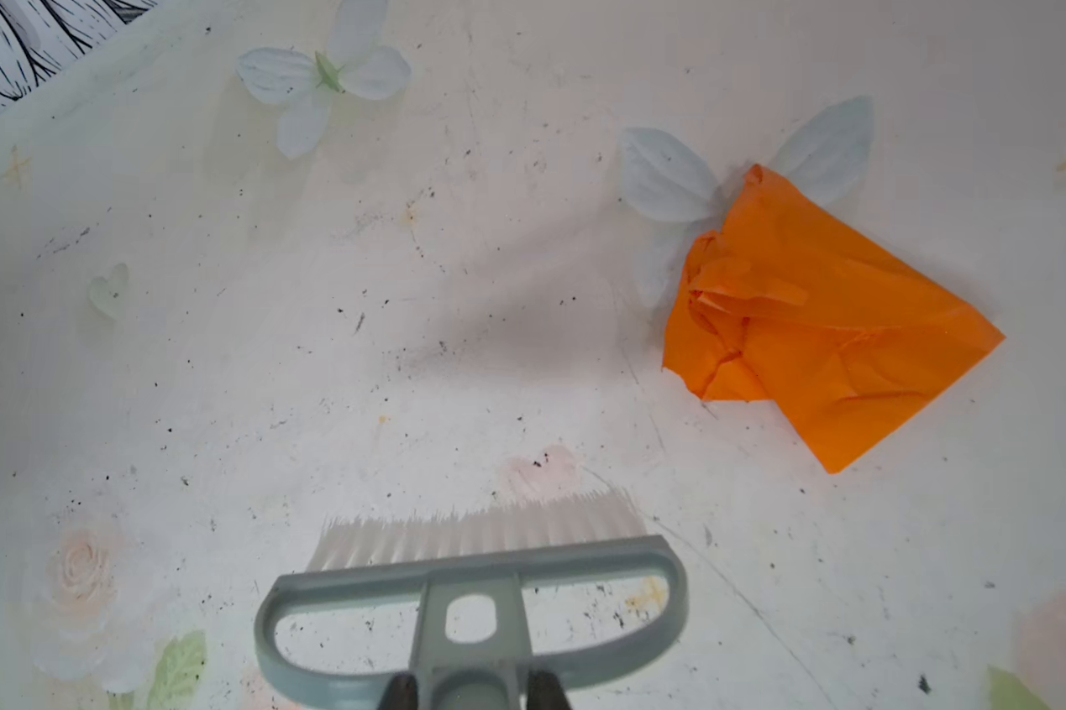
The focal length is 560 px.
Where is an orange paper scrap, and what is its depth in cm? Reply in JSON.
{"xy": [811, 324], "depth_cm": 21.9}
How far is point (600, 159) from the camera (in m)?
0.272
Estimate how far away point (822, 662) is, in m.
0.219
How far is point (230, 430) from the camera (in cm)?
31.6
